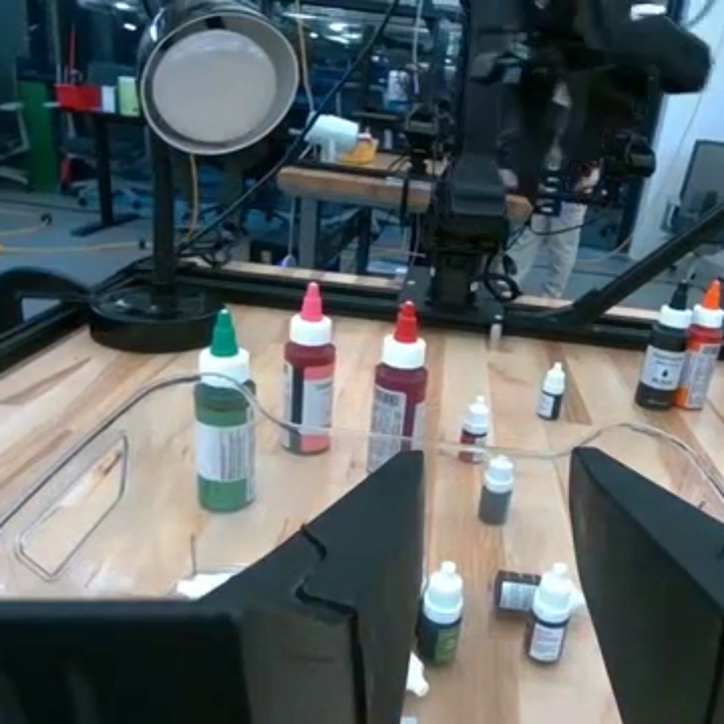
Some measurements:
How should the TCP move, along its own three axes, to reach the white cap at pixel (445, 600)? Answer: Left: 1.0 cm, down: 14.4 cm, forward: 14.5 cm
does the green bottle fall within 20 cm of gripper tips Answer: No
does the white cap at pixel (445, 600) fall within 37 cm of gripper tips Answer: Yes
